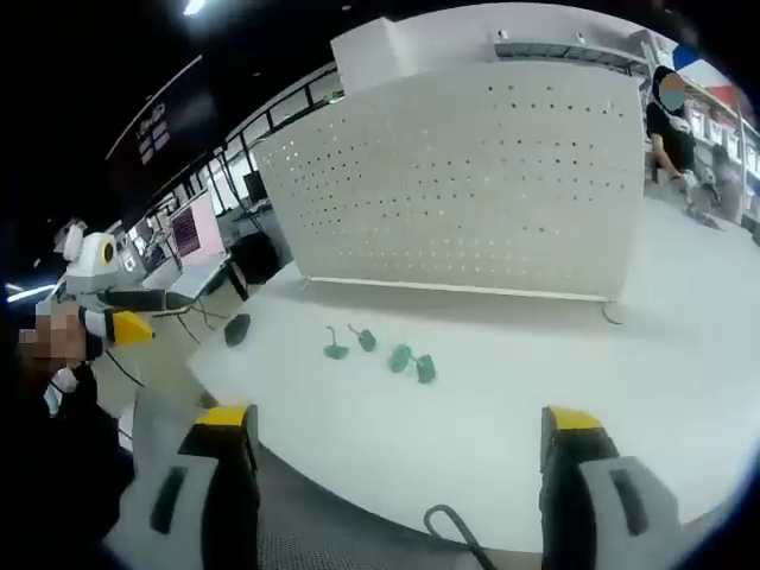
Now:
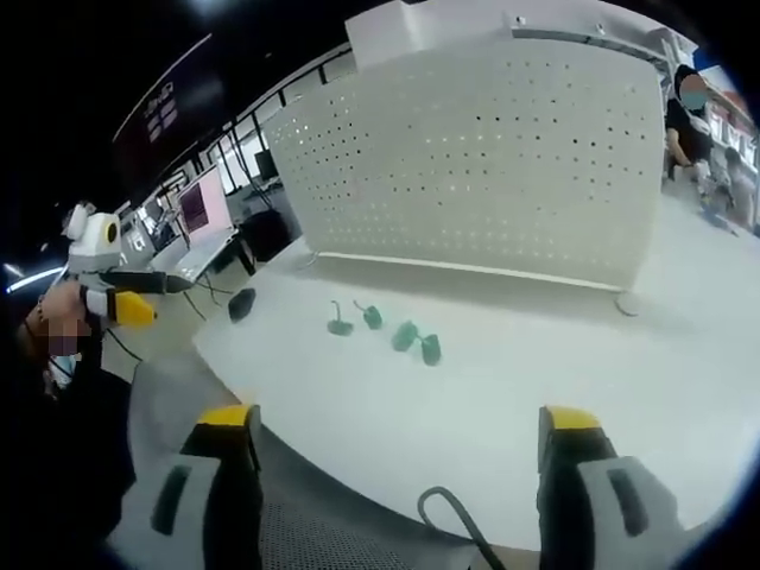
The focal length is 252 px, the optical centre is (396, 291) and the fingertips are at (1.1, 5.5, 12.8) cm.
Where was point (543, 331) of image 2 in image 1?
[533, 346]
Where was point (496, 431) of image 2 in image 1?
[493, 445]
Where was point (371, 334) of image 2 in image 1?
[366, 356]
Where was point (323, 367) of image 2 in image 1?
[321, 390]
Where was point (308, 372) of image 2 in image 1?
[306, 395]
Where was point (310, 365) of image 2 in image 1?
[308, 388]
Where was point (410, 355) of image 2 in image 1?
[405, 376]
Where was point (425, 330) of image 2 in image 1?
[418, 351]
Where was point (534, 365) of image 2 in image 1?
[527, 378]
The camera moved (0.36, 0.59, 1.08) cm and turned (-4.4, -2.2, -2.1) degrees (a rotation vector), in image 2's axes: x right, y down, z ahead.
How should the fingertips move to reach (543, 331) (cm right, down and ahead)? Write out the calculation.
In image 1: (533, 346)
Lens distortion: too large to triangulate
Estimated depth ≈ 29.7 cm
Right of the camera ≈ 19.9 cm
Down from the camera ≈ 5.5 cm
From the fingertips = (right, down, depth) - fingertips = (19.9, 5.5, 29.7) - (1.1, 5.5, 12.8) = (18.8, 0.0, 16.9) cm
Between the fingers? no
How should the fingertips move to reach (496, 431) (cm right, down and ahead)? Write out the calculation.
In image 1: (493, 445)
Lens distortion: too large to triangulate
Estimated depth ≈ 21.7 cm
Right of the camera ≈ 10.4 cm
Down from the camera ≈ 14.6 cm
From the fingertips = (right, down, depth) - fingertips = (10.4, 14.6, 21.7) - (1.1, 5.5, 12.8) = (9.3, 9.1, 8.9) cm
Between the fingers? no
